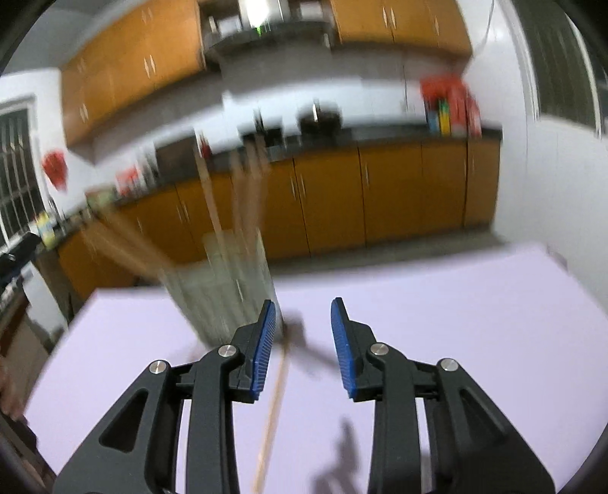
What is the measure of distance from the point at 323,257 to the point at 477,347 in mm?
1403

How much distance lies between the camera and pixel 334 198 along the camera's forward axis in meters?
1.378

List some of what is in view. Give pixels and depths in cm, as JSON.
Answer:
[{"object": "pale perforated utensil holder", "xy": [228, 285], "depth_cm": 25.4}, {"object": "lilac table", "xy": [456, 312], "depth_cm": 29.9}]

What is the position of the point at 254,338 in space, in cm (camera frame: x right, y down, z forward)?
(-2.1, 3.8, 9.0)

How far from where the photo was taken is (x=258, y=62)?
1.388 m

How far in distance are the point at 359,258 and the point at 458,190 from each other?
870 mm

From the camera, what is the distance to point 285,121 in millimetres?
1642

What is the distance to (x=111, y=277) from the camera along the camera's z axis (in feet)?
4.445

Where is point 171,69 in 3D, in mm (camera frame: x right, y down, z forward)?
(-913, -1218, 1060)

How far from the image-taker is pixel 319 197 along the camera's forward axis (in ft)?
4.500

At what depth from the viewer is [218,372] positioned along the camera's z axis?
0.067m

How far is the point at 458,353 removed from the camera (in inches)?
9.36

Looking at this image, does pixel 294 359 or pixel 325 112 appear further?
pixel 325 112

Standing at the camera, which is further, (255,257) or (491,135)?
(491,135)

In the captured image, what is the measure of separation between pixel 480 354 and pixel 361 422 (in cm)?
18.2

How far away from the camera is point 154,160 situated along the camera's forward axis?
1.649m

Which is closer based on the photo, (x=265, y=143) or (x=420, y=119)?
(x=265, y=143)

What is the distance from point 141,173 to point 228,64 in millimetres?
1240
